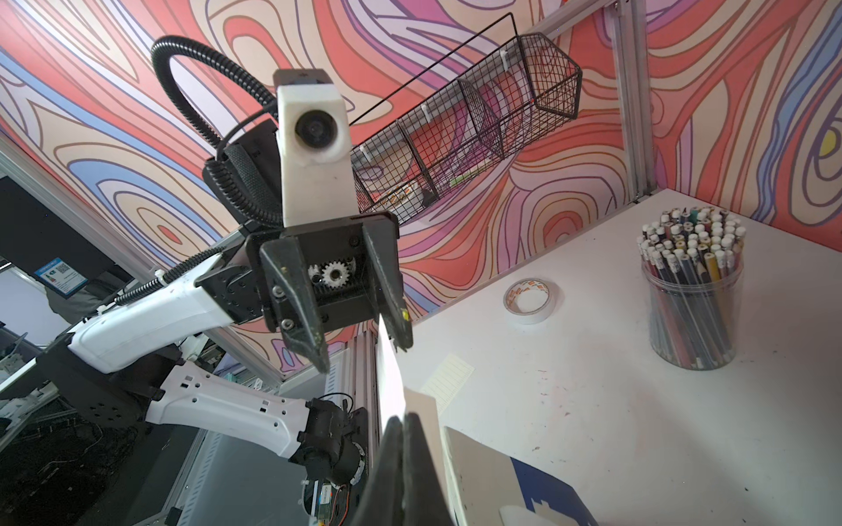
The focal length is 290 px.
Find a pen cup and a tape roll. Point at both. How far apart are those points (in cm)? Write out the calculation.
Pen cup: pixel (694, 313), depth ~ 33.4 cm
Tape roll: pixel (527, 298), depth ~ 59.3 cm
Offset in the image plane ~ 8.5 cm
Depth offset = 59.3 - 33.4 = 25.9 cm
Total distance = sqrt(offset in the image plane**2 + depth offset**2) = sqrt(8.5**2 + 25.9**2) = 27.3 cm
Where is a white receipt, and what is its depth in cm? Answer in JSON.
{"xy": [451, 375], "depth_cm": 56.3}
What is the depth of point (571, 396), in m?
0.436
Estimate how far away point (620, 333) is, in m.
0.463
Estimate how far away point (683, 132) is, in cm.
53.5
